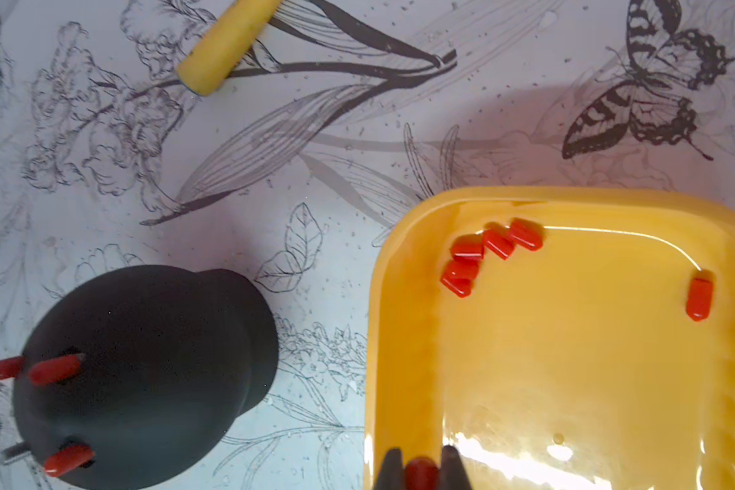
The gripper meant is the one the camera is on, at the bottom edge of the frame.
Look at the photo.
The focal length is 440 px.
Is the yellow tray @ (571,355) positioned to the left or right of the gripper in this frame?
Right.
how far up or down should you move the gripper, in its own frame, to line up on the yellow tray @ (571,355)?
Down by 0.074 m.
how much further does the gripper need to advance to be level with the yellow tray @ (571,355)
0.117 m.
